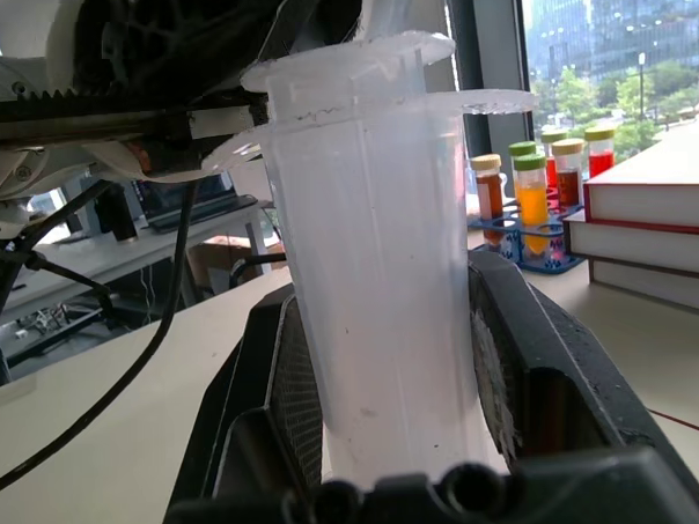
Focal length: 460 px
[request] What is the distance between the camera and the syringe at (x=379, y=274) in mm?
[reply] Roughly 77 mm
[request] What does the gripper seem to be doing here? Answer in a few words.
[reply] Holding a translucent plastic tube
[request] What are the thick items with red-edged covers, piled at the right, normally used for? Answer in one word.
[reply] Reading
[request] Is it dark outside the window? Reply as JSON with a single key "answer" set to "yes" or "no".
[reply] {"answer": "no"}
